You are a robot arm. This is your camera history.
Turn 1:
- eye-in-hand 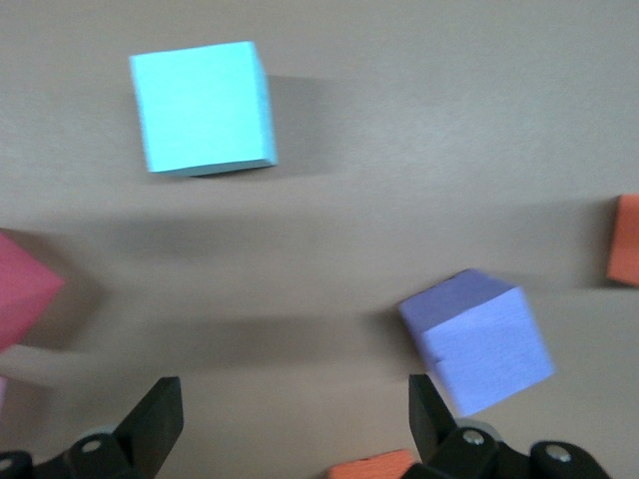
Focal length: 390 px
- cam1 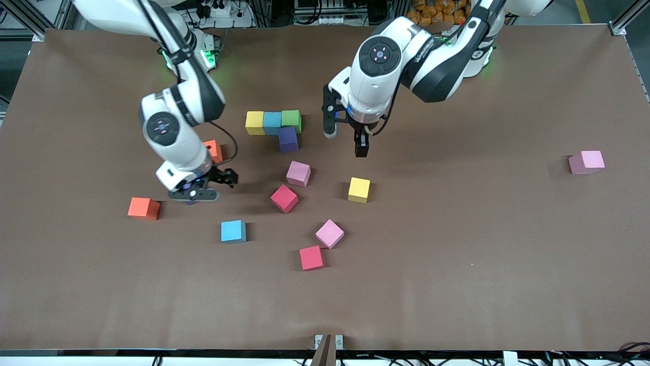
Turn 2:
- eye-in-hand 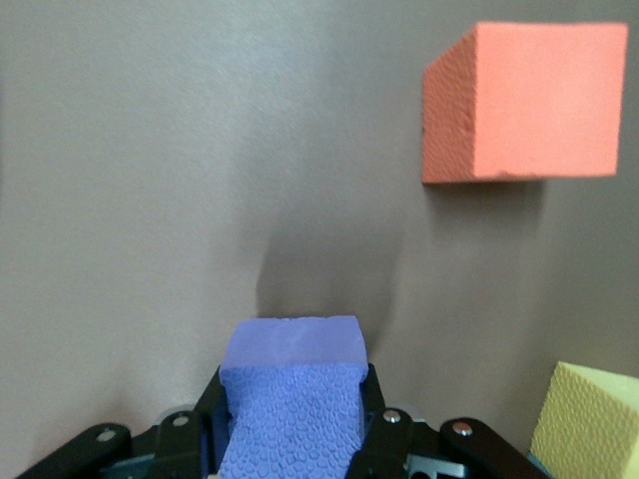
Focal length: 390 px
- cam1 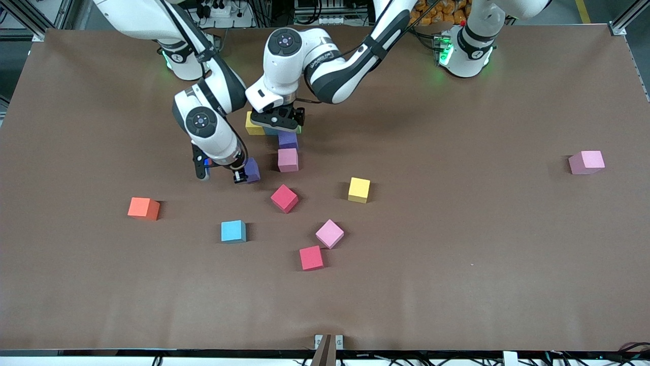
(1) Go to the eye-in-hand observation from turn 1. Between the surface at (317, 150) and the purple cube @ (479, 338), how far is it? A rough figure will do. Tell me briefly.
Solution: approx 15 centimeters
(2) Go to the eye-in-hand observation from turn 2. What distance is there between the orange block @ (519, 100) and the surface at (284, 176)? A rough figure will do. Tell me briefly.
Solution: roughly 11 centimeters
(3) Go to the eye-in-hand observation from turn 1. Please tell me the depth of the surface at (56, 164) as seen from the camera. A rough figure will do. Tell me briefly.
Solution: Depth: 25 centimeters.
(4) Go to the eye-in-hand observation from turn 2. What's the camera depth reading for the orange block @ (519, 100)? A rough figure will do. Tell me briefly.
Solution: Maybe 15 centimeters.
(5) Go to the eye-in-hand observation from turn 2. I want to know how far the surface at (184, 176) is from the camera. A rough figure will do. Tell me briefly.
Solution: About 20 centimeters from the camera.
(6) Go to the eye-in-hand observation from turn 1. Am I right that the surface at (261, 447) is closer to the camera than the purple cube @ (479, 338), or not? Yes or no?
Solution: no
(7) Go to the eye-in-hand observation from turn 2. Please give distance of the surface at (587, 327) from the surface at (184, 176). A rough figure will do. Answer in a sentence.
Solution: My estimate is 25 centimeters.
